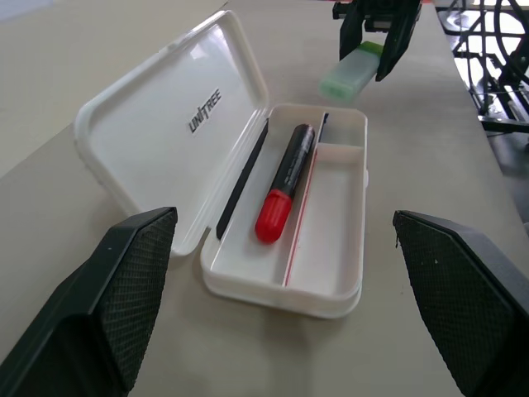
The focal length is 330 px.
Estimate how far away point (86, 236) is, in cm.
19.0
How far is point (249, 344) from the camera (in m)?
0.136
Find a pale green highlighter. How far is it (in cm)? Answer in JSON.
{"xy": [353, 72], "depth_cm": 24.2}
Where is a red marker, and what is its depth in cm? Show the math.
Location: (276, 208)
Edges: (273, 178), (295, 187)
Span in pixels = √((295 − 273)² + (187 − 178)²) = 24 px
Actual span ≈ 1.4 cm
Distance from the camera = focal length × actual span ÷ span in pixels = 330 × 1.4 ÷ 24 = 19.2 cm
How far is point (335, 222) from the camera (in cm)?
18.4
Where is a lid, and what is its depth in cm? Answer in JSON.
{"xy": [166, 138], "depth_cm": 16.1}
